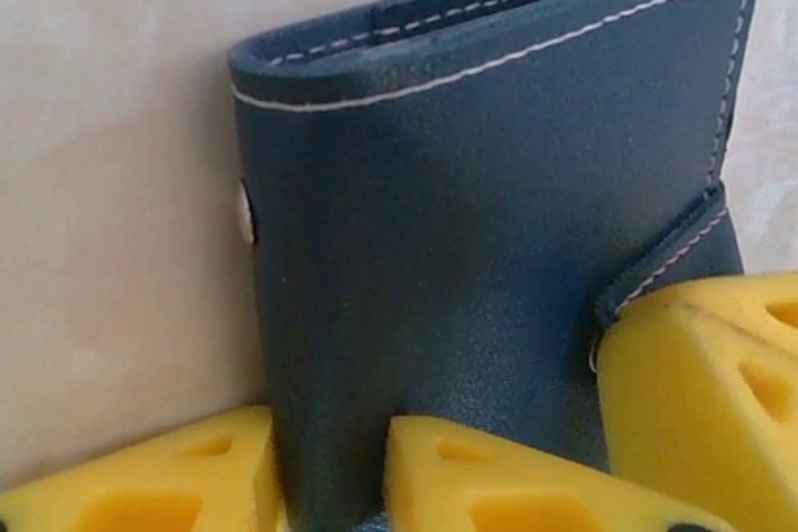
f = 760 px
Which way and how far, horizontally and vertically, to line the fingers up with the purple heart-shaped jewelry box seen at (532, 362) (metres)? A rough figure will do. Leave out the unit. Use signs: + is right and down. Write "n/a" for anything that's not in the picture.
n/a
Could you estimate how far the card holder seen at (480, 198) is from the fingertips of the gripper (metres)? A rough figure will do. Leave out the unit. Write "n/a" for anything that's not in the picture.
0.04
